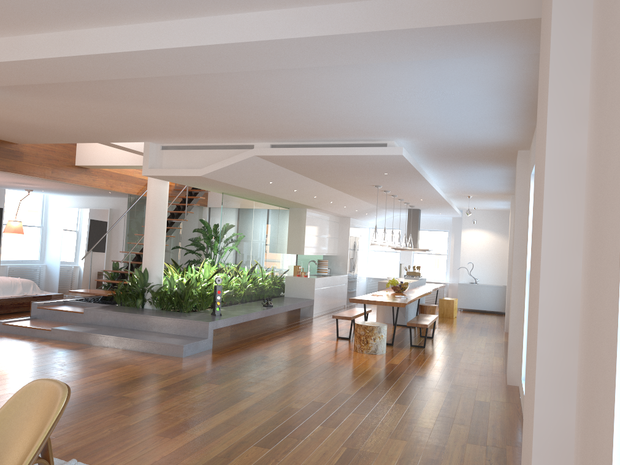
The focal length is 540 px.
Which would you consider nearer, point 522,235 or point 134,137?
point 522,235

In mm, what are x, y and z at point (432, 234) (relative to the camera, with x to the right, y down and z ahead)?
(3537, 62, 15764)

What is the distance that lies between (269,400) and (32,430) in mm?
2839

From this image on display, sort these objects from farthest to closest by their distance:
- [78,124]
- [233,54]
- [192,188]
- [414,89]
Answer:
[192,188], [78,124], [414,89], [233,54]

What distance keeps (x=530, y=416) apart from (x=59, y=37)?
11.8 ft

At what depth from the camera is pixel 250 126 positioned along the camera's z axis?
5813mm

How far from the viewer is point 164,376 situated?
225 inches

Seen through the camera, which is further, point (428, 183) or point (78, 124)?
point (428, 183)

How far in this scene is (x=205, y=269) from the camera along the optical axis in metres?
9.23

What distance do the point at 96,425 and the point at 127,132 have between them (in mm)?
3657

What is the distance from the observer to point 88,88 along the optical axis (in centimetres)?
467

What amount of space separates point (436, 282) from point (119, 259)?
8.48 meters

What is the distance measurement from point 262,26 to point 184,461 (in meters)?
2.78

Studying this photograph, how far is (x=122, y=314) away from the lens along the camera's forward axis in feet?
25.4

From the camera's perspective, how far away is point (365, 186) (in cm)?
912

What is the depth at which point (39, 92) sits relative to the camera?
16.2 feet

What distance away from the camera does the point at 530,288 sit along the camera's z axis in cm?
236

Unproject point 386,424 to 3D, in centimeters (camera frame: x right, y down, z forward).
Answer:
(64, 161, 457)

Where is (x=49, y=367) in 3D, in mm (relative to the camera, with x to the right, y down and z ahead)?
(-2800, 1453, 5839)

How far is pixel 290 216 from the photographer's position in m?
11.6

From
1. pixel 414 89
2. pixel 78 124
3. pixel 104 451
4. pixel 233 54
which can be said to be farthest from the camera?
pixel 78 124

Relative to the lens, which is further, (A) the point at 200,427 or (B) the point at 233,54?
(A) the point at 200,427

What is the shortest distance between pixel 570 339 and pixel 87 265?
12381 millimetres
